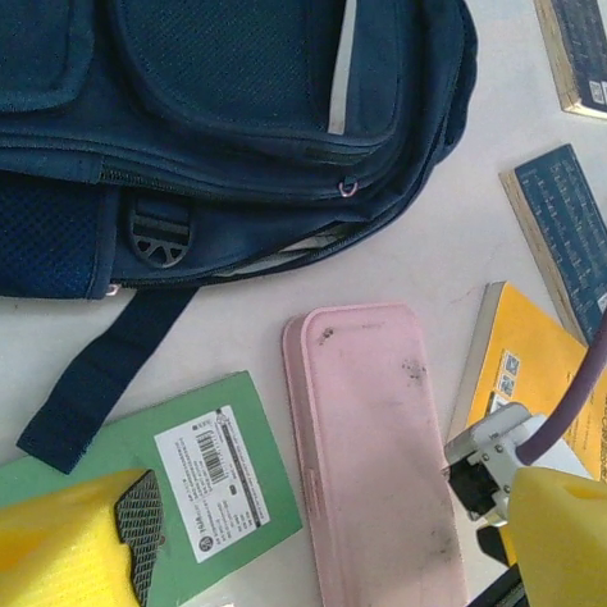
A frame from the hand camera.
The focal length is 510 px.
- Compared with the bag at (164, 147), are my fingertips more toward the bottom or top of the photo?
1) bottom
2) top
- 1
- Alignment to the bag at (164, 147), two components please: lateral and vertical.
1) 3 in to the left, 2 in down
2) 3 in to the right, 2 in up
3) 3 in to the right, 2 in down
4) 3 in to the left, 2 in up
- 4
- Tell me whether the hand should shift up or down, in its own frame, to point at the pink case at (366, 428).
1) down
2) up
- 1
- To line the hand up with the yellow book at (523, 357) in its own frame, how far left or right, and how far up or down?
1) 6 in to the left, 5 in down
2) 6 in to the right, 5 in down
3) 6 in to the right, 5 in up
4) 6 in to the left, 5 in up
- 2
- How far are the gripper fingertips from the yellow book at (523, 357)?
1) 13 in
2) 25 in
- 1
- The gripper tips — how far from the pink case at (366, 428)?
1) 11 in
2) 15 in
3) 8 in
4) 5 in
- 3
